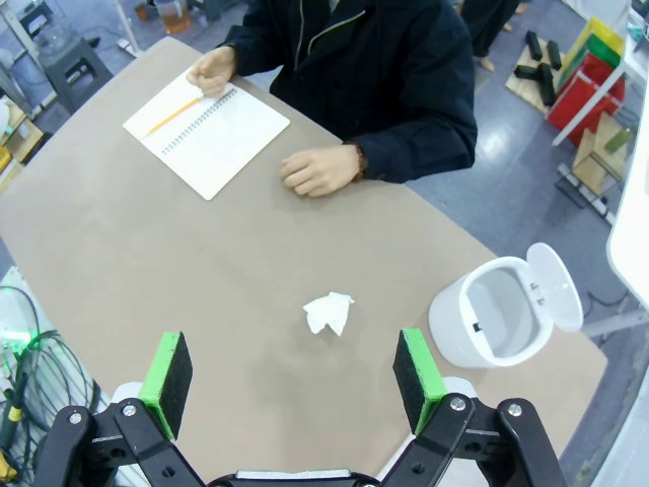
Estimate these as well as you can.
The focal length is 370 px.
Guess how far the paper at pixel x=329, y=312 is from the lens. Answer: 55.2 centimeters
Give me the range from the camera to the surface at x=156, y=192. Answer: 60.5 centimeters
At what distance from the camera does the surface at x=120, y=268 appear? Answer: 56.4 centimeters
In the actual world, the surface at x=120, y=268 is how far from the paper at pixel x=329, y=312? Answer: 36.1 centimeters
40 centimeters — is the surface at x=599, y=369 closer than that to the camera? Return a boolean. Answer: false
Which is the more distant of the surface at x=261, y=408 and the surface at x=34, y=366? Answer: the surface at x=34, y=366
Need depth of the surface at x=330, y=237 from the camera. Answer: 58.7 centimeters
